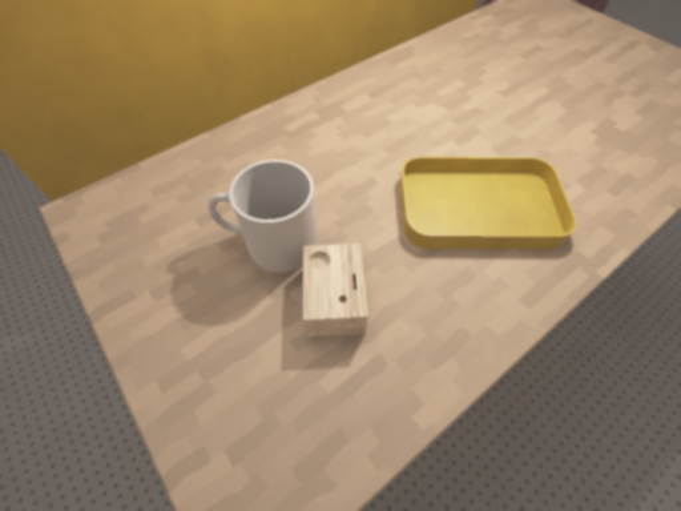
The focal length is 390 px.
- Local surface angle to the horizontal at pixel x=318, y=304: 0 degrees
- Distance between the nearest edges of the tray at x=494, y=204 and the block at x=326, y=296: 7.6 centimeters
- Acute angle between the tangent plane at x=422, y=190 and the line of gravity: 90 degrees
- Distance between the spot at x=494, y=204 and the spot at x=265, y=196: 31.3 centimeters
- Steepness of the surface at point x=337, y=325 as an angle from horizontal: 90 degrees
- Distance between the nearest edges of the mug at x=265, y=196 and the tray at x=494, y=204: 11.5 centimeters
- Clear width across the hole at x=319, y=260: 2.5 centimeters
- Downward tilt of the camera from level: 57 degrees
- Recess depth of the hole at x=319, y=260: 0.8 centimeters
